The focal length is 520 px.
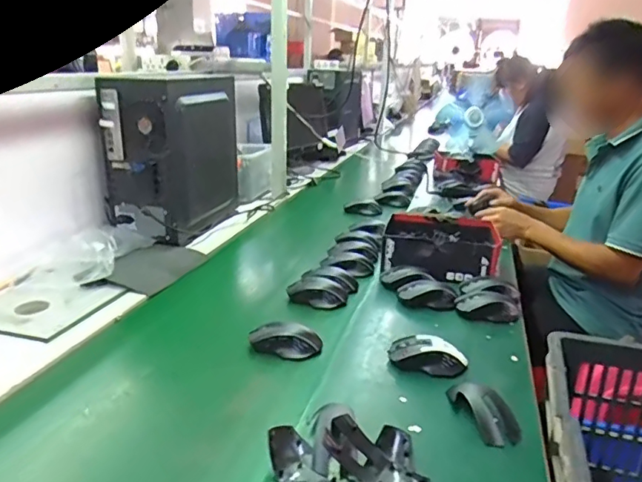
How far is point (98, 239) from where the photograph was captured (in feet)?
3.670

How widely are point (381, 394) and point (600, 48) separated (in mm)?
1121

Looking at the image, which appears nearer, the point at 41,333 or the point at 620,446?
the point at 620,446

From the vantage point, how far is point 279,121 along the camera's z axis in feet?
5.517

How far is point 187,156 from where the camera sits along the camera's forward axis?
1.238 m

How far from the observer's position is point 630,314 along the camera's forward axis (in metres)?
1.293

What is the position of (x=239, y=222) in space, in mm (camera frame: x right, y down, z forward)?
(-229, -53, 1460)

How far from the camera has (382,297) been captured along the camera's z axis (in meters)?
1.032

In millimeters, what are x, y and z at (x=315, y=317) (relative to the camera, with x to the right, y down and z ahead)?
(-10, 141, 961)

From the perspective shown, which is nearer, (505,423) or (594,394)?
(505,423)

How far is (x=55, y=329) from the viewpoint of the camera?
2.874 feet

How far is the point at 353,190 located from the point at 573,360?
64.23 inches

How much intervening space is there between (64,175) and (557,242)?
3.892 ft

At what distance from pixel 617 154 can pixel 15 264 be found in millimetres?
1394

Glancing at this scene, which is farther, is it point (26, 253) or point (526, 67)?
point (526, 67)

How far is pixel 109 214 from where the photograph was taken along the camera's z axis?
49.07 inches

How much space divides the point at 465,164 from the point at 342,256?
3.819 ft

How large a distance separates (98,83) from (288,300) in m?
0.653

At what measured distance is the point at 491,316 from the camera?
3.107 feet

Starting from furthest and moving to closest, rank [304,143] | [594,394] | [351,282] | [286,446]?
1. [304,143]
2. [351,282]
3. [594,394]
4. [286,446]

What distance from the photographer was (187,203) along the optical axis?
1.269 meters

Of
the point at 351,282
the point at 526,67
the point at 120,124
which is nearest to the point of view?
the point at 351,282

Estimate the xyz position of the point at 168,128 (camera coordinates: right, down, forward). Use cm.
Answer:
(-33.9, -25.0, 116.6)
